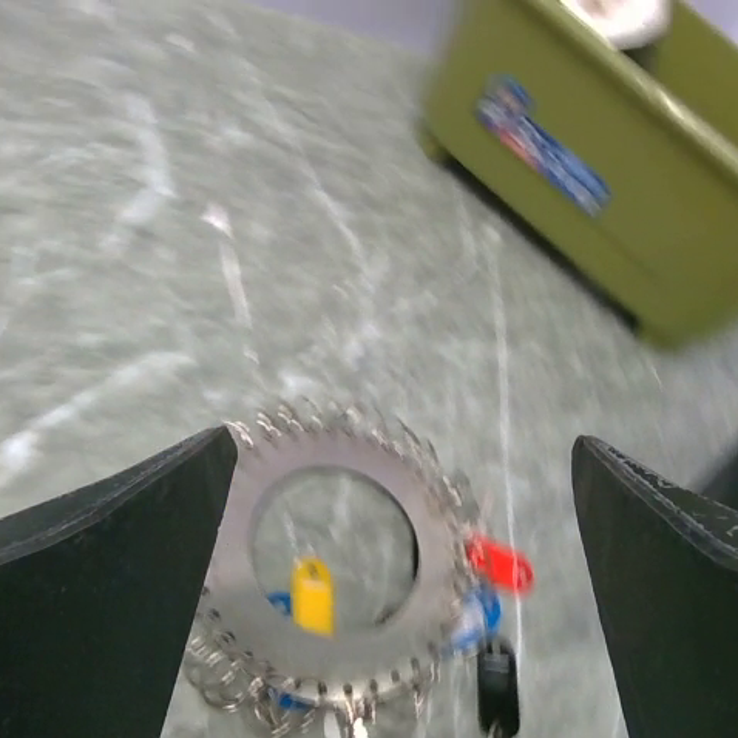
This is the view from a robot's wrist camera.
[request] If you scanned the image starting at its right edge, which would you reach last, the red-headed key at (499, 564) or the yellow tag at (311, 595)?
(A) the red-headed key (B) the yellow tag
[reply] (B)
[request] Suppose someone exchanges the positions of the red-headed key at (499, 564) and the yellow tag at (311, 595); where would the red-headed key at (499, 564) sit relative to the yellow tag at (311, 595) in the photo, left or right?
(A) right (B) left
[reply] (B)
